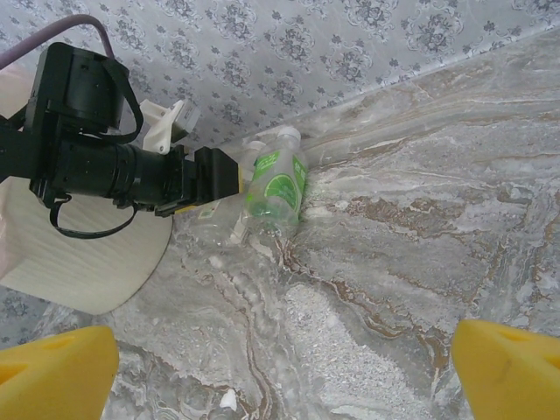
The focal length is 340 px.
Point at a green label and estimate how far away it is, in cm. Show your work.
Pixel: (265, 162)
Endpoints: (253, 174), (276, 151)
Size in the image = √((276 - 253)² + (174 - 151)²) = 33 px
Real size ≈ 3.9 cm
Depth = focal length × real size / size in the image = 340 × 3.9 / 33 = 40.2 cm
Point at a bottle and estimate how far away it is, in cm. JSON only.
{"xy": [273, 203], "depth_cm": 37.9}
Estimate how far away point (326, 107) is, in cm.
53.8
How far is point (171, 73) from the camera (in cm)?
57.8
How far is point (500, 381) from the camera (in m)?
0.075
